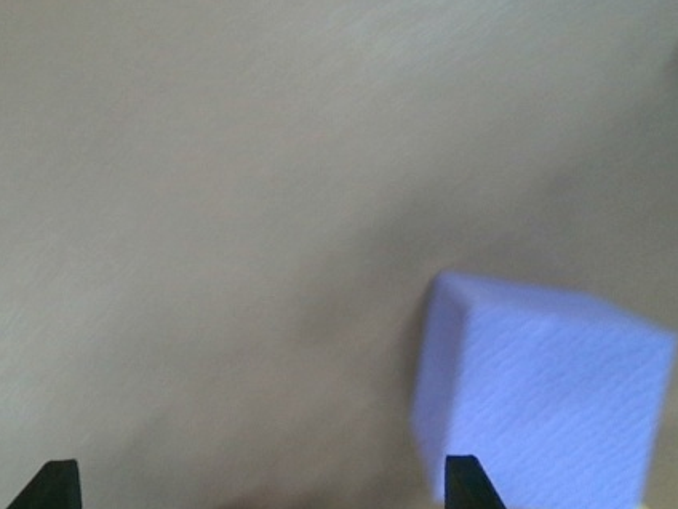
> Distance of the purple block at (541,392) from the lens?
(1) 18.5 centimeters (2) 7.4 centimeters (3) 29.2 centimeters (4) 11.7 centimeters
1
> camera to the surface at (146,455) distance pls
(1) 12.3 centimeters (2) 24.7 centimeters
2
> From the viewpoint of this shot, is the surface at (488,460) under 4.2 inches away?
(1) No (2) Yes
1
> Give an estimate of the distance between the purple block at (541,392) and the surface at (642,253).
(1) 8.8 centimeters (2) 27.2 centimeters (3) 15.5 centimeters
1
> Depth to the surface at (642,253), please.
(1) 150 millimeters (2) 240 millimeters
2
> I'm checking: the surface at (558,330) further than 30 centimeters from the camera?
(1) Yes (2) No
2
